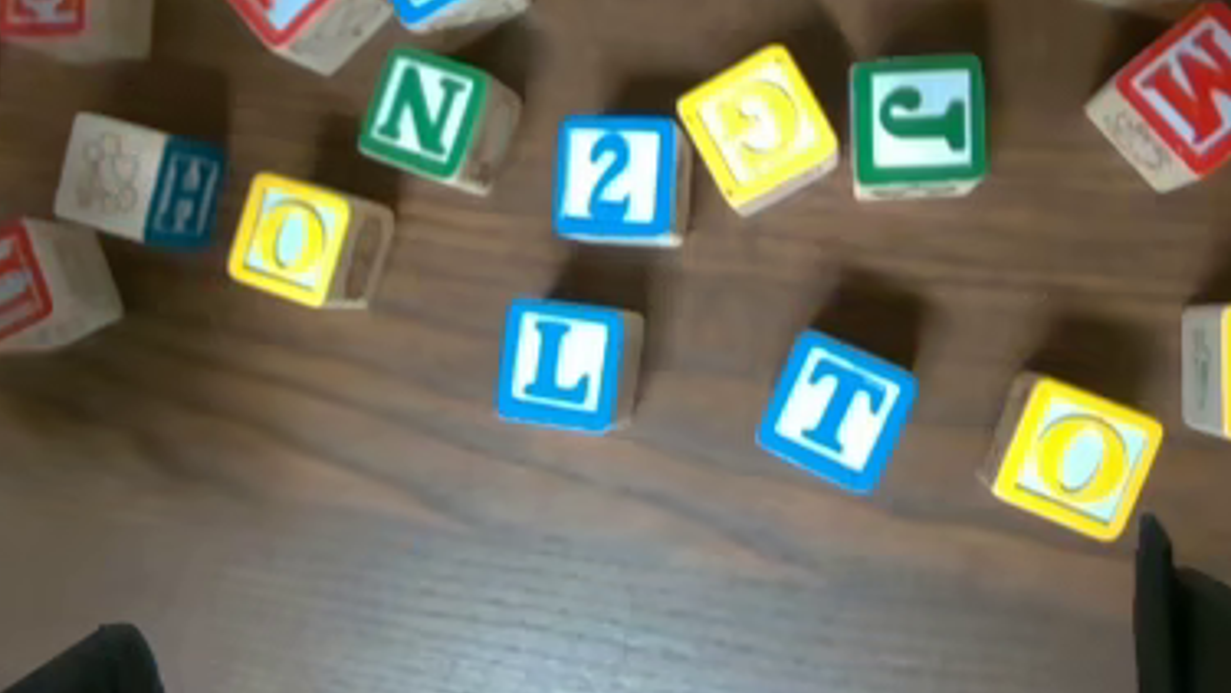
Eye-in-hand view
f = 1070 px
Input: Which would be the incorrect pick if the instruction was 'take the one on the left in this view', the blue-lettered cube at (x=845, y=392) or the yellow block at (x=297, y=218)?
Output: the blue-lettered cube
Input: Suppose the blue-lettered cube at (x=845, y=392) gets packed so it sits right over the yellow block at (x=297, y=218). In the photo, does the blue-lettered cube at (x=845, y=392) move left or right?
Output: left
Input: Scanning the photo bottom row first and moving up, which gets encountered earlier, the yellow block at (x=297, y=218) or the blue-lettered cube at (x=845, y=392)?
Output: the blue-lettered cube
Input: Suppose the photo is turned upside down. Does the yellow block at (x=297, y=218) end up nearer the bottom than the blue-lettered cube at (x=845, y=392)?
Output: yes
